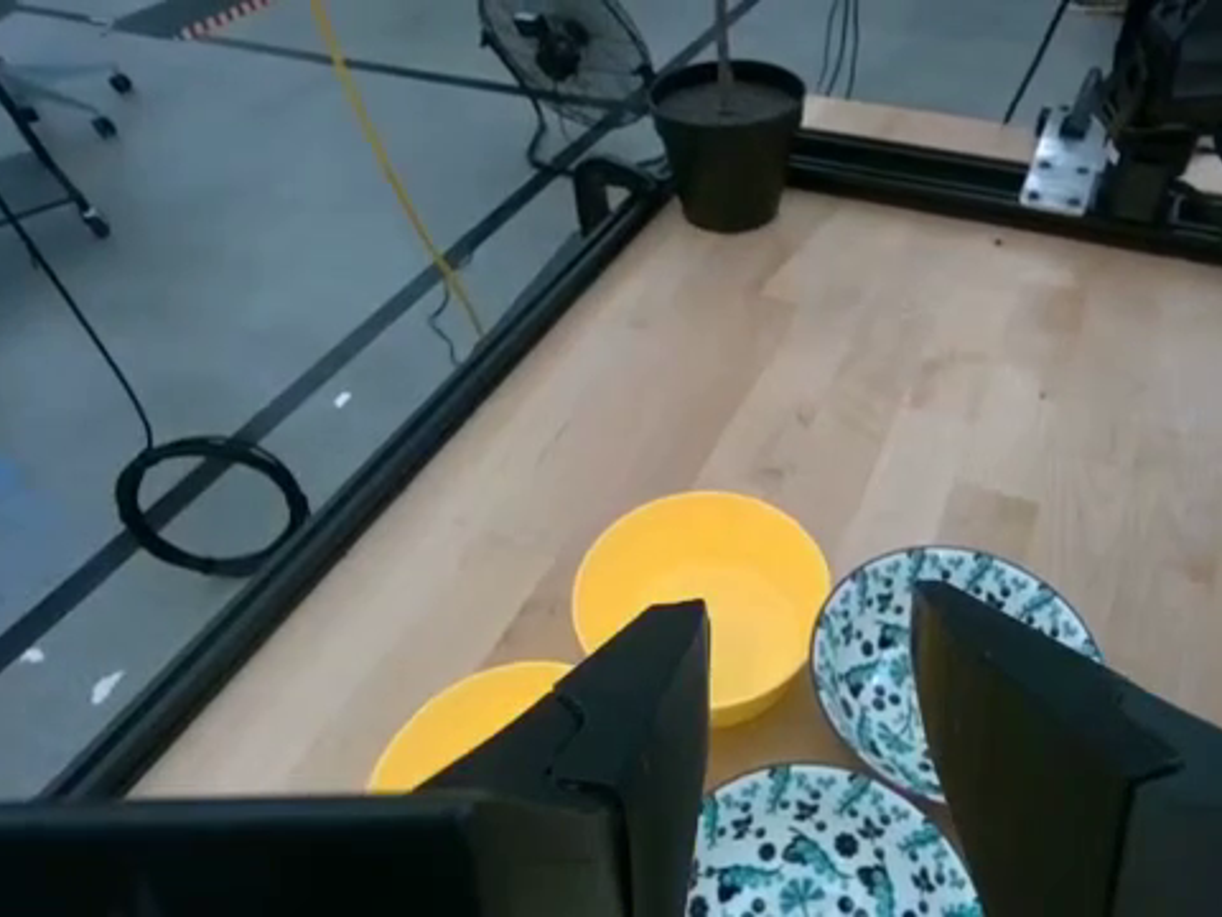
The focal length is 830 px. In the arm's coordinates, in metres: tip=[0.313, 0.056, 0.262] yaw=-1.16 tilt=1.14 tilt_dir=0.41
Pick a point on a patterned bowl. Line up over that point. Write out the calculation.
Patterned bowl: pixel (833, 854)
Where the gripper would land: below the picture
Offset right in the picture ≈ 0.028 m
Offset up in the picture ≈ 0.051 m
Picture right, in the arm's axes = (cos(yaw), sin(yaw)) = (cos(-1.16), sin(-1.16)) = (0.399, -0.917)
Picture up, in the arm's axes = (-sin(yaw), cos(yaw)) = (0.917, 0.399)
Move = offset right · picture right + offset up · picture up = 0.028 · (0.399, -0.917) + 0.051 · (0.917, 0.399) = (0.058, -0.005) m
Goal = tip + move = (0.313, 0.056) + (0.058, -0.005) = (0.371, 0.051) m
Length of the move = √(0.058² + (-0.005)²) = 0.058 m
Lined up to begin with (within 0.02 m)? 0.058 ≥ 0.02, so no
